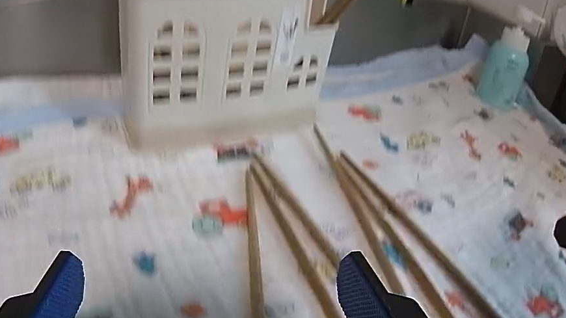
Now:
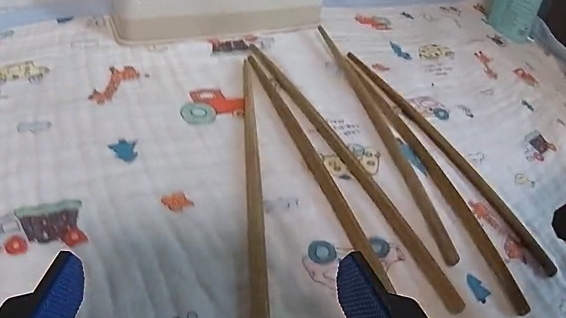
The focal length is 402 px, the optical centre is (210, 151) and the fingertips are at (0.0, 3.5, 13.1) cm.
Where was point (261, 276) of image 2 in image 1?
out of view
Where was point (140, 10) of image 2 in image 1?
[151, 123]
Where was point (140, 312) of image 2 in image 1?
out of view
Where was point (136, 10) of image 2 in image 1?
[148, 123]
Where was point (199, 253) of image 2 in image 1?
out of view
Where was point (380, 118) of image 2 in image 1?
[367, 220]
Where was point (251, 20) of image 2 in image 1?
[252, 125]
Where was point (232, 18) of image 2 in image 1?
[235, 125]
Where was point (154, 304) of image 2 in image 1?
out of view
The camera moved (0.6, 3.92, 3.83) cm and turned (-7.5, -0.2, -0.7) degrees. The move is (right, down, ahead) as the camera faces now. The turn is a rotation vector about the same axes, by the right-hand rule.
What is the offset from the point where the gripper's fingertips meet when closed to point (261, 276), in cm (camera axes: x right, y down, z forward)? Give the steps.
Match in image 1: out of view, so can't triangulate
Depth by eye ≈ 17.1 cm
Right of the camera ≈ 2.3 cm
Down from the camera ≈ 5.6 cm
From the fingertips = (right, down, depth) - fingertips = (2.3, 5.6, 17.1) - (0.0, 3.5, 13.1) = (2.3, 2.1, 4.0) cm
Between the fingers? no
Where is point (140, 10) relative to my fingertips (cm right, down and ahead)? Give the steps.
Match in image 1: (151, 123)
Lens distortion: too large to triangulate
Depth by eye ≈ 28.9 cm
Right of the camera ≈ -5.3 cm
Down from the camera ≈ -10.7 cm
From the fingertips = (right, down, depth) - fingertips = (-5.3, -10.7, 28.9) - (0.0, 3.5, 13.1) = (-5.3, -14.2, 15.8) cm
Between the fingers? no
